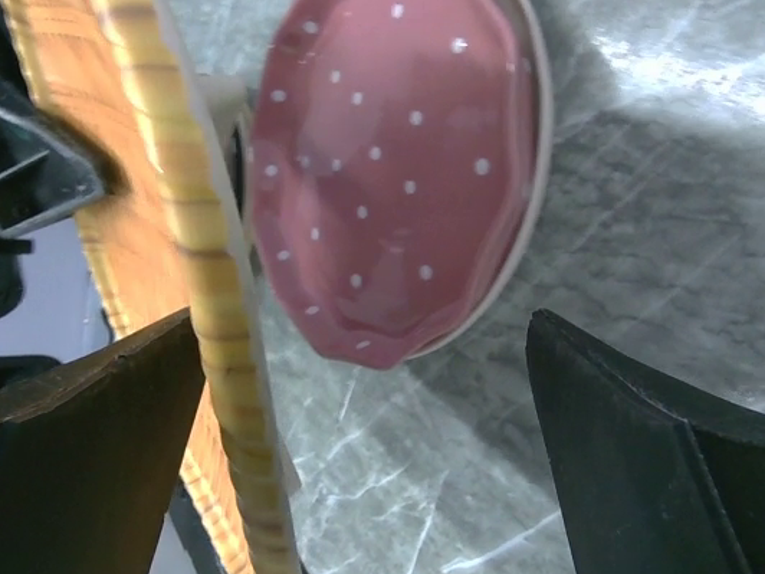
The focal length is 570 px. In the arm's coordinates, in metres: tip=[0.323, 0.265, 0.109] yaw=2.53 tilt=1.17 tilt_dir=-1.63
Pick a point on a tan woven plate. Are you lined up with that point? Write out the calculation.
Tan woven plate: at (135, 88)
Where the gripper would land, going straight down: (572, 304)
Offset right in the image ≈ 0.031 m, after correcting for the viewing angle (in raw pixels, the point is left of the landing spot)
Offset up in the image ≈ 0.041 m
Image right, in the arm's axes = (cos(yaw), sin(yaw)) = (cos(2.53), sin(2.53)) = (-0.819, 0.574)
Image up, in the arm's axes = (-sin(yaw), cos(yaw)) = (-0.574, -0.819)
Move = offset right × image right + offset up × image up = 0.031 × (-0.819, 0.574) + 0.041 × (-0.574, -0.819) = (-0.049, -0.016) m
Target = tip + move = (0.323, 0.265) + (-0.049, -0.016) = (0.274, 0.249) m
Distance to move = √((-0.049)² + (-0.016)²) = 0.052 m
Lined up (within 0.02 m)? 0.052 ≥ 0.02, so no
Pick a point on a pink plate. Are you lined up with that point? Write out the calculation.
Pink plate: at (391, 167)
Where the gripper would land, going straight down: (572, 304)
Offset right in the image ≈ -0.077 m
Offset up in the image ≈ 0.059 m
Image right, in the arm's axes = (cos(yaw), sin(yaw)) = (cos(2.53), sin(2.53)) = (-0.819, 0.574)
Image up, in the arm's axes = (-sin(yaw), cos(yaw)) = (-0.574, -0.819)
Move = offset right × image right + offset up × image up = -0.077 × (-0.819, 0.574) + 0.059 × (-0.574, -0.819) = (0.029, -0.093) m
Target = tip + move = (0.323, 0.265) + (0.029, -0.093) = (0.352, 0.172) m
Distance to move = √(0.029² + (-0.093)²) = 0.097 m
Lined up (within 0.02 m)? 0.097 ≥ 0.02, so no
